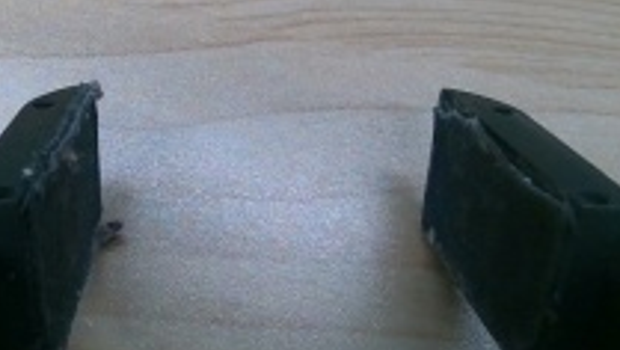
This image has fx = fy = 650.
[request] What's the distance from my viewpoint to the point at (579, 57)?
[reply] 13.2 centimetres.
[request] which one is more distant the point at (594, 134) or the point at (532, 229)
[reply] The point at (594, 134).
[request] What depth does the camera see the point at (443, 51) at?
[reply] 12.8 centimetres.
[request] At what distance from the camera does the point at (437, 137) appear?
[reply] 9.2 centimetres.
